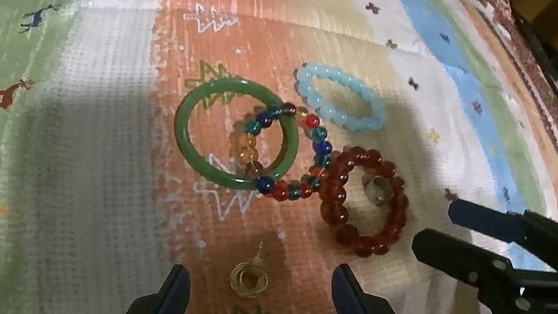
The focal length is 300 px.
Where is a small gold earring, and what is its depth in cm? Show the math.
Position in the image: (246, 287)
Edge pixels: (244, 261), (266, 286)
Span in the image = √((266 - 244)² + (286 - 261)²) = 33 px
Real span ≈ 1.7 cm
Depth = focal length × real span / span in the image = 300 × 1.7 / 33 = 15.5 cm
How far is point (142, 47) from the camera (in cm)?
16.6
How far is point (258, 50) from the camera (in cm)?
19.5
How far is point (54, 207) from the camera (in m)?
0.12
